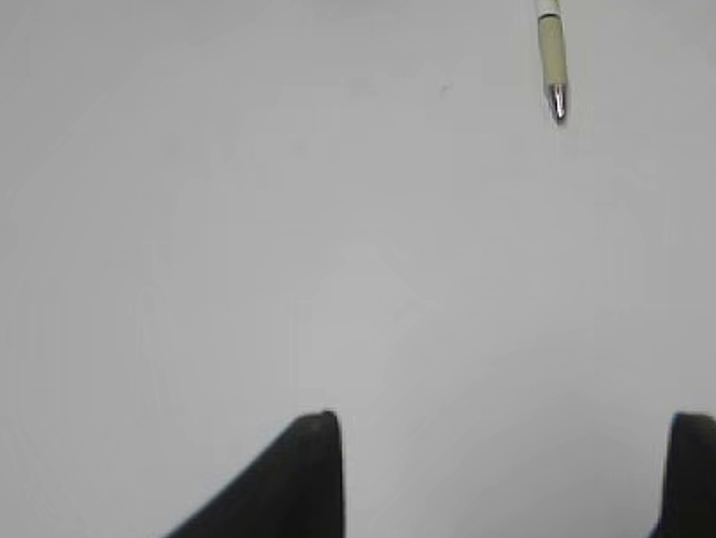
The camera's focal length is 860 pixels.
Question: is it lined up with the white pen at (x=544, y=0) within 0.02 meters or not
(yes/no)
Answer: No

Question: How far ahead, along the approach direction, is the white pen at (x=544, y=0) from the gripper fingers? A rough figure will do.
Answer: That'd be 32 centimeters.

